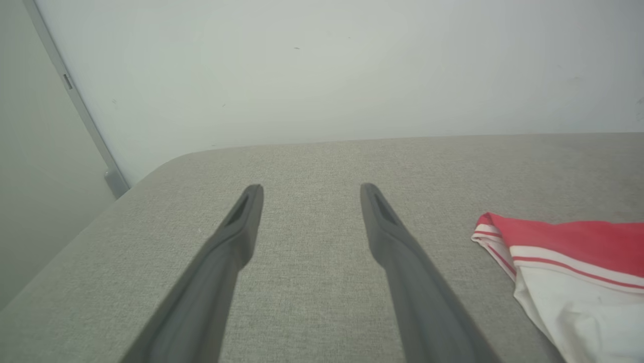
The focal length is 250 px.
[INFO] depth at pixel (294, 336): 7.2 inches
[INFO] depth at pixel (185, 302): 2.3 inches
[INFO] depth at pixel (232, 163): 17.3 inches
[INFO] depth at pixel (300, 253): 9.7 inches
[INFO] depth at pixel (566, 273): 7.1 inches
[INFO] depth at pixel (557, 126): 24.1 inches
